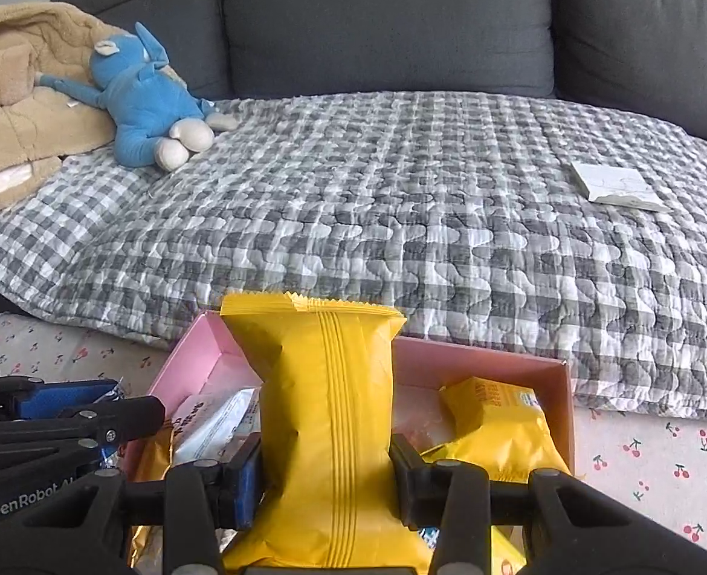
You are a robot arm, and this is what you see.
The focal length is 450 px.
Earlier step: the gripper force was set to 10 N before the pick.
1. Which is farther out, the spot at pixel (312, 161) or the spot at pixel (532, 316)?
spot at pixel (312, 161)
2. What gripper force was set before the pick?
10 N
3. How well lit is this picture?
Evenly lit, fairly bright
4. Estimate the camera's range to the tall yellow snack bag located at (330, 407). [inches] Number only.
4.6
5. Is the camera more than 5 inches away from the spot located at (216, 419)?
Yes
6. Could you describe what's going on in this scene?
A black robot gripper is holding a yellow packet above a pink box that contains other packets. The box rests on a surface with a cherry print. Behind it is a dark grey sofa with a checked quilt, a blue stuffed toy and a small white object on it.
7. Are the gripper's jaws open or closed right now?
Partly open, around a packet
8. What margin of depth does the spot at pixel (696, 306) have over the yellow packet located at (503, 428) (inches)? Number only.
2.7
